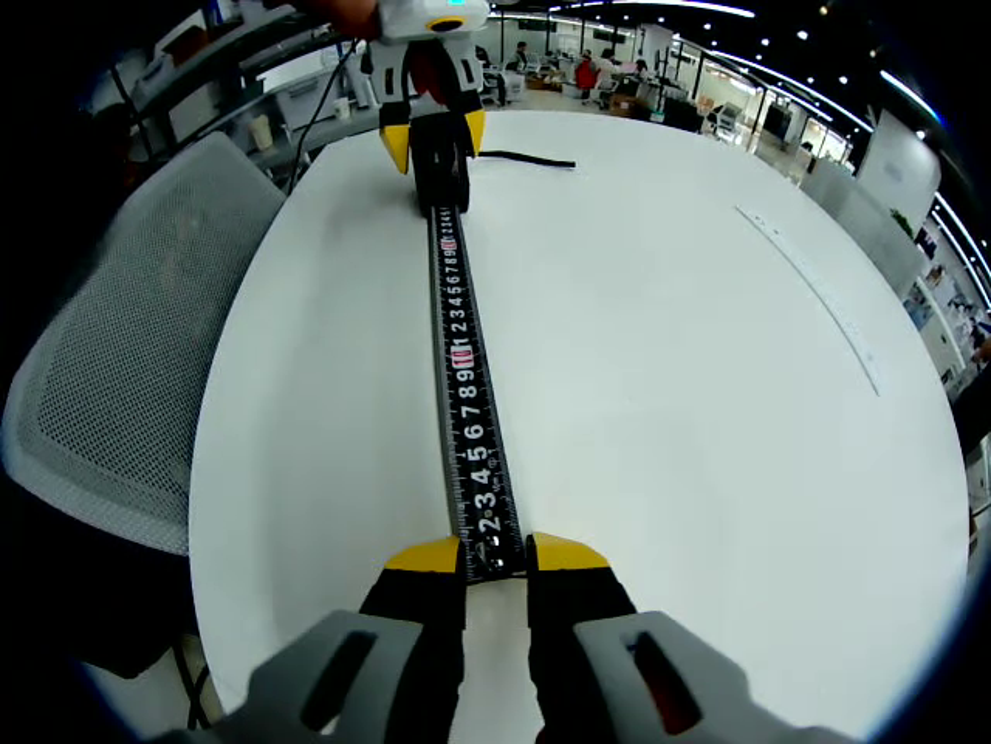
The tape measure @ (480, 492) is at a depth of 12 cm.
